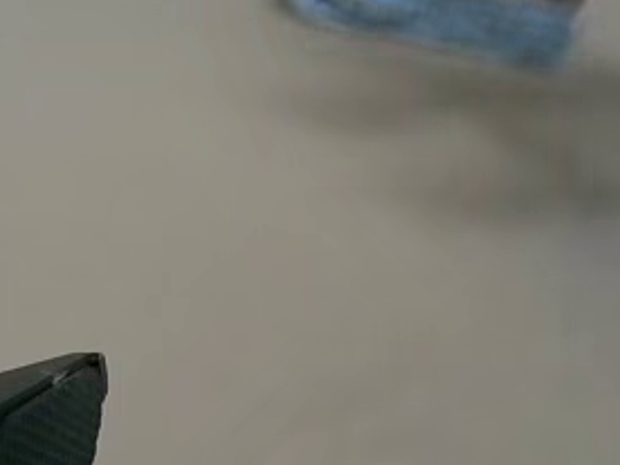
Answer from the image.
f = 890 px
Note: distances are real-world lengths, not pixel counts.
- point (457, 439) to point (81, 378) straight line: 12cm.
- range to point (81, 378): 10cm.
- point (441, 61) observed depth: 45cm.
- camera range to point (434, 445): 20cm.
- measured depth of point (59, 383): 9cm.
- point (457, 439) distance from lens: 20cm.
